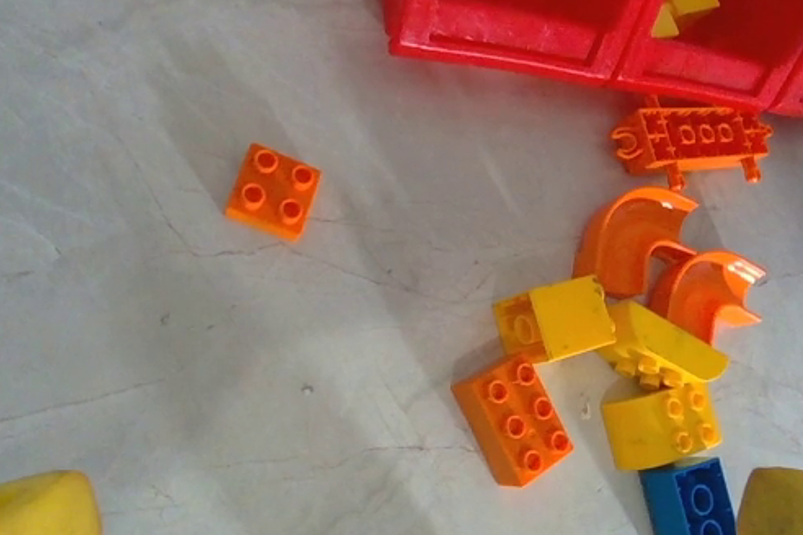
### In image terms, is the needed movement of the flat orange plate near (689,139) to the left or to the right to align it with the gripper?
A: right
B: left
B

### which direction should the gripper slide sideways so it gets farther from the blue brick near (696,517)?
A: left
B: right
A

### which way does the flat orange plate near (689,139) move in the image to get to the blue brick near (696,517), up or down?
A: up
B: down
B

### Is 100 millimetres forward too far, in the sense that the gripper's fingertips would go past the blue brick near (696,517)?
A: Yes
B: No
B

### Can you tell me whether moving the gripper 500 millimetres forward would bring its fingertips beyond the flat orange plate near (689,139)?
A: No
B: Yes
B

